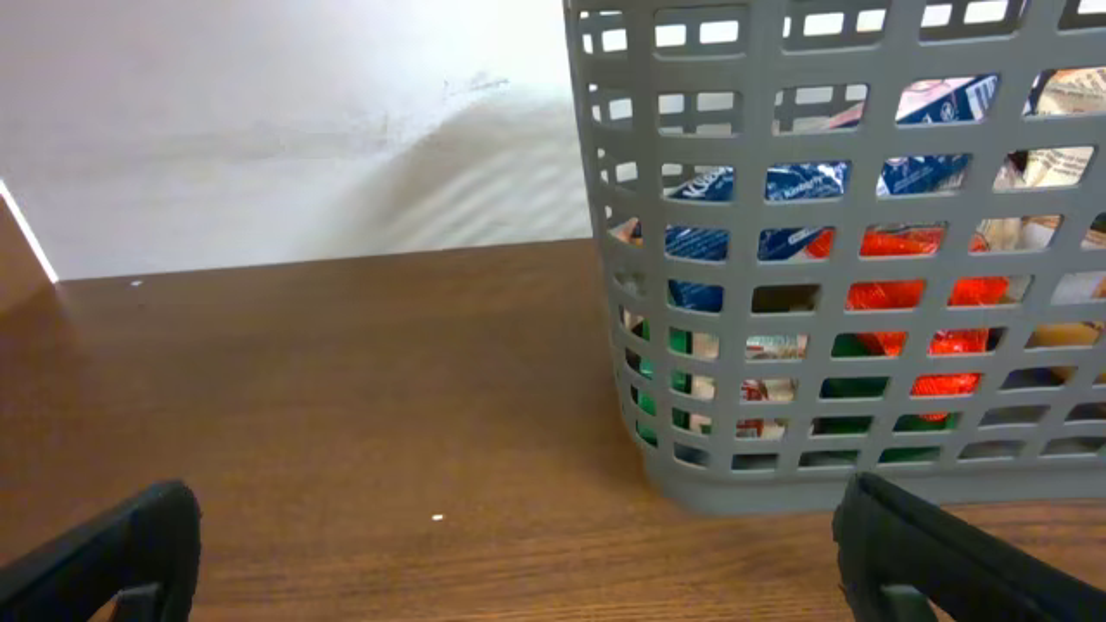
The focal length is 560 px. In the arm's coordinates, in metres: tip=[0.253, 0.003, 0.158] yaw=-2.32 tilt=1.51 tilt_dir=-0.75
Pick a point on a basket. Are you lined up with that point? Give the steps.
Basket: pixel (712, 80)
Where the gripper would land if it went straight down: below the picture
Offset right in the picture: about 0.050 m
Offset up in the picture: about 0.106 m
Picture right, in the arm's axes = (cos(yaw), sin(yaw)) = (cos(-2.32), sin(-2.32)) = (-0.681, -0.732)
Picture up, in the arm's axes = (-sin(yaw), cos(yaw)) = (0.732, -0.681)
Move = offset right * picture right + offset up * picture up = 0.050 * (-0.681, -0.732) + 0.106 * (0.732, -0.681) = (0.044, -0.109) m
Target = tip + move = (0.253, 0.003) + (0.044, -0.109) = (0.297, -0.106) m
Length of the move = sqrt(0.044^2 + (-0.109)^2) = 0.118 m
Lined up (within 0.02 m)? 0.118 >= 0.02, so no
